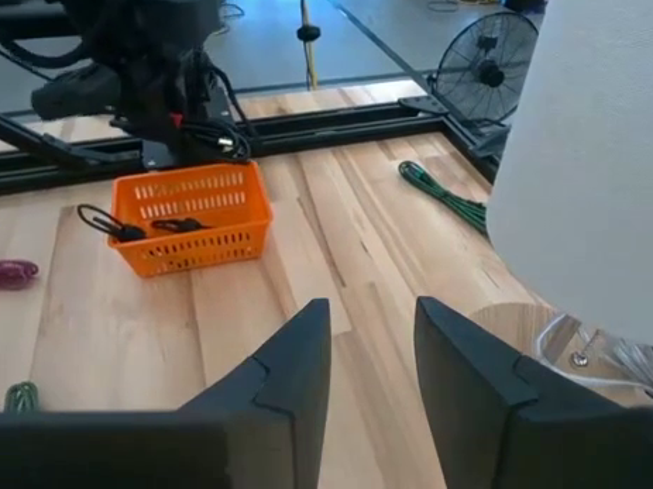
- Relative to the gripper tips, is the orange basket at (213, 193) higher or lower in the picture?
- higher
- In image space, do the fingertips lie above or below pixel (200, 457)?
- above
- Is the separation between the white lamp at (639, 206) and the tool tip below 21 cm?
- yes
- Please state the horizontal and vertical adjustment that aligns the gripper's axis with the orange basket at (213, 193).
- left: 14.9 cm / down: 8.1 cm
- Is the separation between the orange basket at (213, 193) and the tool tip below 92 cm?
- yes
